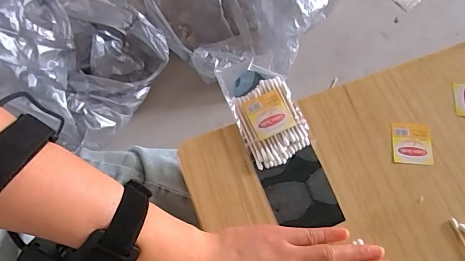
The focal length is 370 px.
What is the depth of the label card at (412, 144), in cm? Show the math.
Opposite edges: (391, 144), (432, 144)
Actual span ≈ 4.1 cm
Span in the image = 432 - 391 = 41 px
Distance = focal length · actual span / span in the image = 370 · 4.1 / 41 = 37.0 cm
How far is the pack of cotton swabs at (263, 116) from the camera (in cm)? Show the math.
Opposite edges: (234, 64), (285, 164)
Actual span ≈ 11.5 cm
Span in the image = √((285 - 234)² + (164 - 64)²) = 112 px
Distance = focal length · actual span / span in the image = 370 · 11.5 / 112 = 38.0 cm
